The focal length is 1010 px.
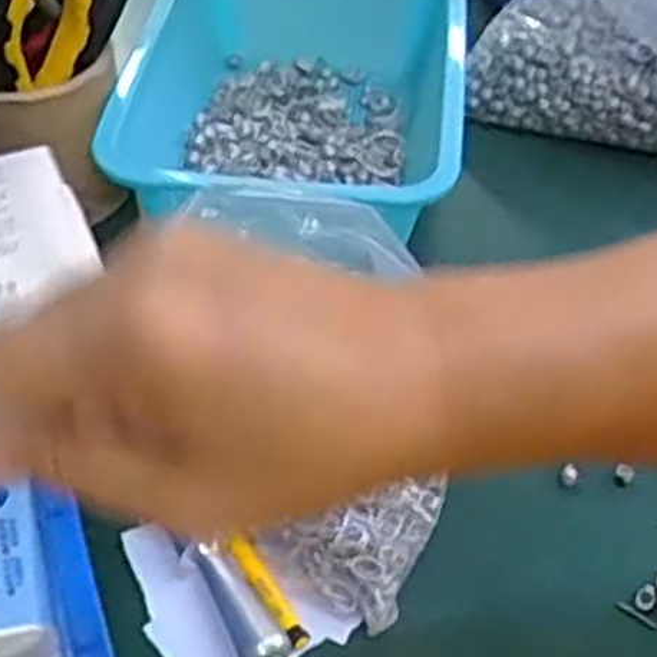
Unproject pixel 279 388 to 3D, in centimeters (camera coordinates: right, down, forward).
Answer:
(-1.0, 1.3, 22.1)

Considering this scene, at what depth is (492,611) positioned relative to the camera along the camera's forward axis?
16.71 inches

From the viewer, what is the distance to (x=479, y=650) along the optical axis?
1.352 ft

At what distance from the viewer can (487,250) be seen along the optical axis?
629mm

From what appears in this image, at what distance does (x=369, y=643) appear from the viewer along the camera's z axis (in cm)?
41.3

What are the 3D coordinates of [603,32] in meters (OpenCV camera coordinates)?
(0.172, -0.184, 0.630)

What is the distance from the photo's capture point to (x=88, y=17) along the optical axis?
0.533 m

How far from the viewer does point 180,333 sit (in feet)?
0.703

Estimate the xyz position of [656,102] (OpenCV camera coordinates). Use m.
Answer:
(0.200, -0.136, 0.610)

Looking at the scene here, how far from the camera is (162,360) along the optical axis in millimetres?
213

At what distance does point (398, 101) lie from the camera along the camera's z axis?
0.676m

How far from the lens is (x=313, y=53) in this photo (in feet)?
2.347

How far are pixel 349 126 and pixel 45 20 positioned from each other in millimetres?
200
